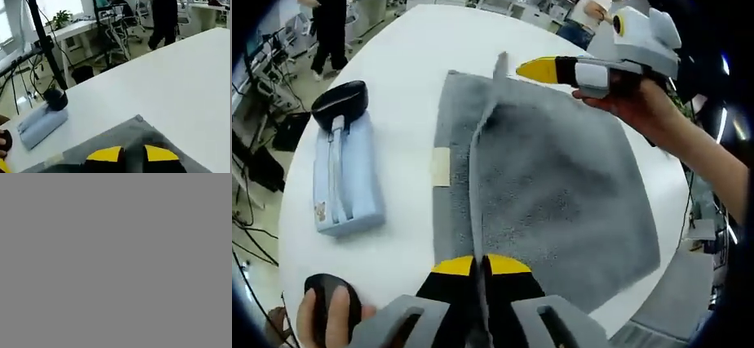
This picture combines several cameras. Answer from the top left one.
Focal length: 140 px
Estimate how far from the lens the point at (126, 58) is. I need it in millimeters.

2176 mm.

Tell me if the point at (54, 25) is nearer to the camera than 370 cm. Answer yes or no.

Yes.

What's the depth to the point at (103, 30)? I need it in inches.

73.5 in.

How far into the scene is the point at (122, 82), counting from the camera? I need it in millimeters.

328 mm.

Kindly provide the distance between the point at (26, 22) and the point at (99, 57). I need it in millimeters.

2861 mm.

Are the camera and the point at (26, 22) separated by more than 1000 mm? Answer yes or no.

Yes.

